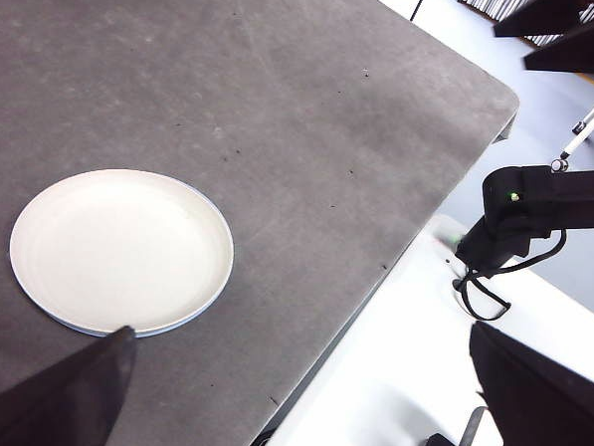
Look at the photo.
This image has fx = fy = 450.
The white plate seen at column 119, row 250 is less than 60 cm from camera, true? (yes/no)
Yes.

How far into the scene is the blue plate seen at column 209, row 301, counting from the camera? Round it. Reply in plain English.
The camera sees the blue plate seen at column 209, row 301 at a depth of 45 cm.

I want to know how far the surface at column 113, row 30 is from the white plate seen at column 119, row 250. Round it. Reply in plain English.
The direct distance between the surface at column 113, row 30 and the white plate seen at column 119, row 250 works out to 41 cm.

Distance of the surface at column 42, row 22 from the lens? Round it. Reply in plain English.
Along the camera's viewing axis, the surface at column 42, row 22 is 67 cm out.

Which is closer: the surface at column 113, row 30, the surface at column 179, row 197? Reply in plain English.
The surface at column 113, row 30 and the surface at column 179, row 197 differ in depth, and the closer of them is the surface at column 179, row 197.

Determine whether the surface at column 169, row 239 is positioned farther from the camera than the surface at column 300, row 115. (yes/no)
No.

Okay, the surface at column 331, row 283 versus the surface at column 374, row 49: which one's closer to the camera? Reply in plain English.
Looking at the surface at column 331, row 283 and the surface at column 374, row 49, the camera sits closer to the surface at column 331, row 283.

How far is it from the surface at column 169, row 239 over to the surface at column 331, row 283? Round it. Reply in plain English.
The straight-line distance between the surface at column 169, row 239 and the surface at column 331, row 283 is 19 cm.

